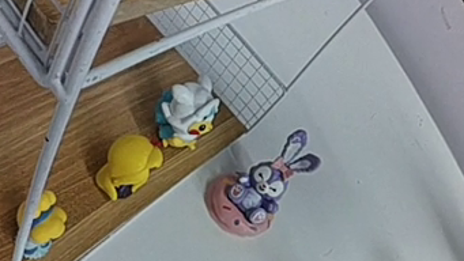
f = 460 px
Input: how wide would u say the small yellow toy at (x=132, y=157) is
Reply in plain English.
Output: Maybe 3.5 centimeters.
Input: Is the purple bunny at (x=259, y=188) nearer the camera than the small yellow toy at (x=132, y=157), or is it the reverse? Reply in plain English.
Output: That's the small yellow toy.
